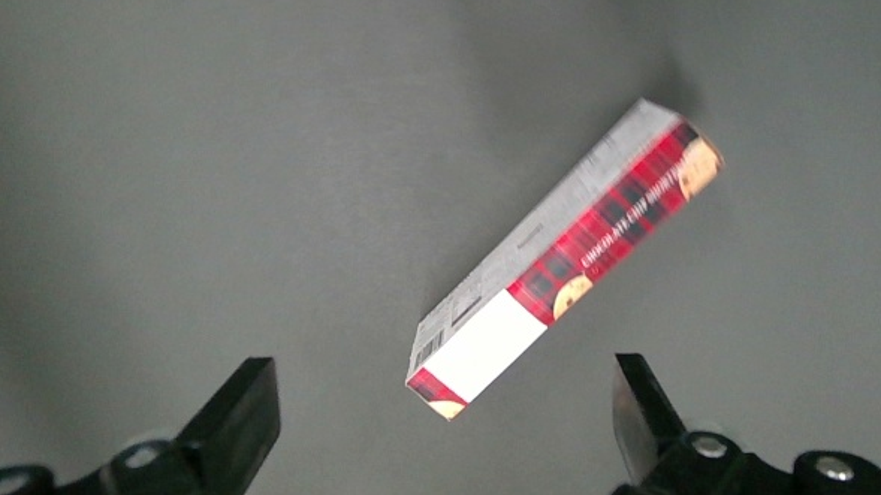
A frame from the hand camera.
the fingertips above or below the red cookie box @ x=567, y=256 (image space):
below
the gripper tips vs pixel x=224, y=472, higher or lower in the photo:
higher
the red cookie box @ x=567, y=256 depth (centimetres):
33.5
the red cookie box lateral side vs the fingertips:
right
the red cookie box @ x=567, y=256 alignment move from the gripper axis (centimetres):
right 6.2, down 2.5
